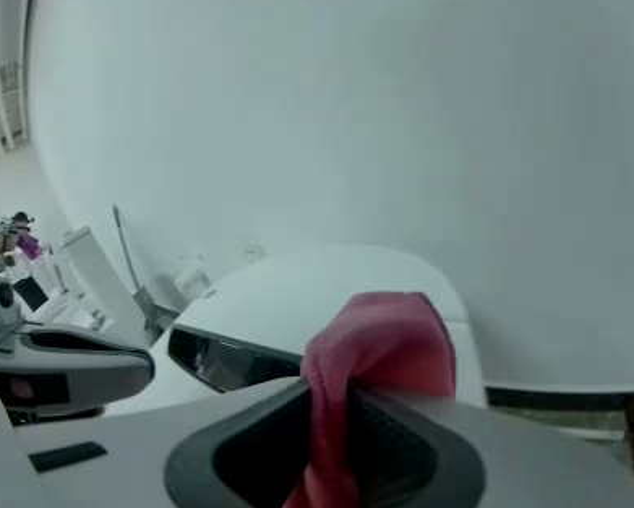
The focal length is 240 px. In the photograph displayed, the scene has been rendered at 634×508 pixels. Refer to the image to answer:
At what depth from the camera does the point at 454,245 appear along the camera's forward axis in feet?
1.168

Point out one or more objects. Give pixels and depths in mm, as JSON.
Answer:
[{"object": "lid", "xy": [328, 278], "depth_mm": 279}, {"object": "cloth", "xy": [372, 351], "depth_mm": 100}]

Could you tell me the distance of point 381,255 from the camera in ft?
0.971

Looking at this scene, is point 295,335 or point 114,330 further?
point 114,330

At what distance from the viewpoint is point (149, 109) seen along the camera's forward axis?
22.06 inches

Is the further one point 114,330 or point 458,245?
point 114,330

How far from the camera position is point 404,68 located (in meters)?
0.269

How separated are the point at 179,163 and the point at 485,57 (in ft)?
2.278

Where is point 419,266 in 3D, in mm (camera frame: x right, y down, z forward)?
(110, 14, 251)

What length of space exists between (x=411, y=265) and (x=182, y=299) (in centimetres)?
114.1

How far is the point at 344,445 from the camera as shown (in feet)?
0.296

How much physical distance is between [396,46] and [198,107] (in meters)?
0.427

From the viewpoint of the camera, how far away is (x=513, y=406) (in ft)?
1.426

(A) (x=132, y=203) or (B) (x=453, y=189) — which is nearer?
(B) (x=453, y=189)

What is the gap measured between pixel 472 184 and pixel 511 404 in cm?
54.9

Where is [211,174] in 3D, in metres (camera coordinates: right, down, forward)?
(-0.255, -0.193, 0.559)

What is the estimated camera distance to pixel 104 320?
73.9cm

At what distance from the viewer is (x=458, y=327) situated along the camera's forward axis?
169 mm
